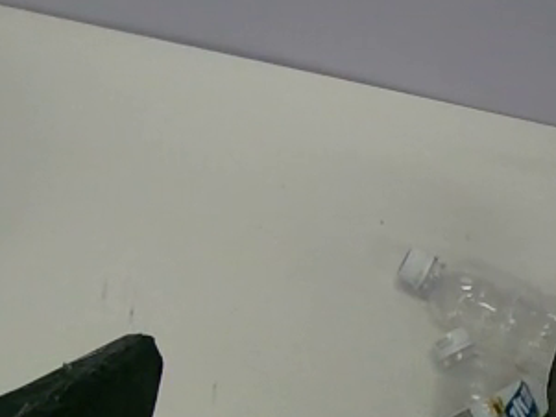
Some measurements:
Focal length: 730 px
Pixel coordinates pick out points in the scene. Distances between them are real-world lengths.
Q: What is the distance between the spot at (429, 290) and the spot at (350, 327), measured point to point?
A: 8 centimetres
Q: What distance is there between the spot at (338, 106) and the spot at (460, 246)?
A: 17 centimetres
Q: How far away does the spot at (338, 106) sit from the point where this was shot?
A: 69 centimetres
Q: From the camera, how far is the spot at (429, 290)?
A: 61 centimetres
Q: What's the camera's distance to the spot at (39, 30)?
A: 68 centimetres
